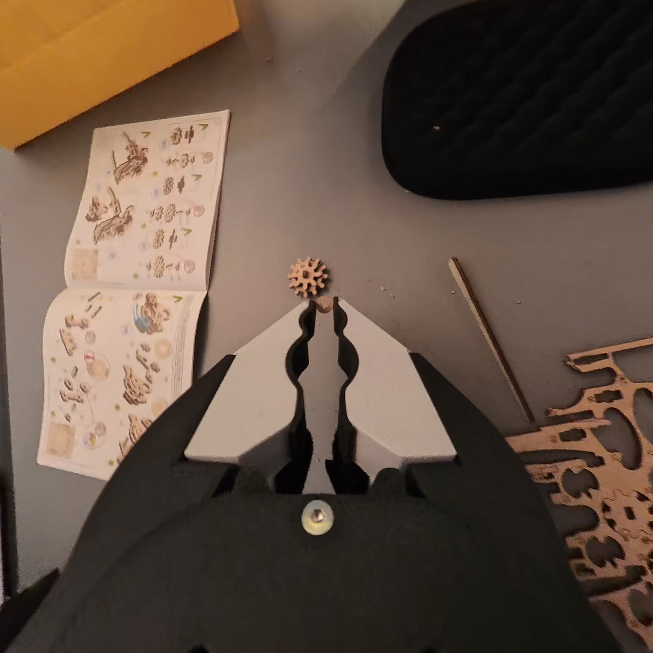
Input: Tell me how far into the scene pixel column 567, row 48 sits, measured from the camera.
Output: approx. 0.158 metres
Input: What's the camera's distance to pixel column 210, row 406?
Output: approx. 0.077 metres
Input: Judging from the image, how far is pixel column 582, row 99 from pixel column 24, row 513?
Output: approx. 0.490 metres
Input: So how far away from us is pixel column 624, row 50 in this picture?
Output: approx. 0.151 metres
